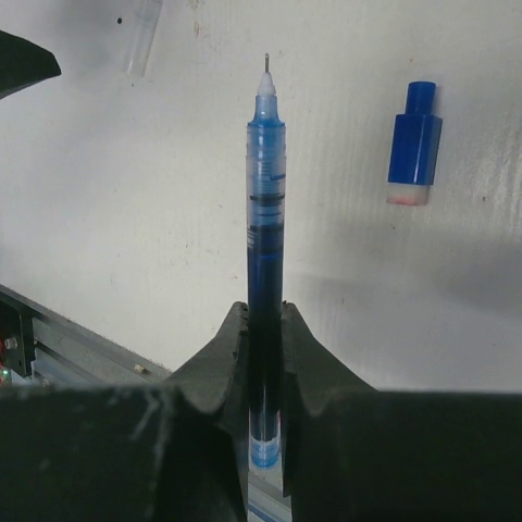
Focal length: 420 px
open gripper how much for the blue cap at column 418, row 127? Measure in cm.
1.6 cm
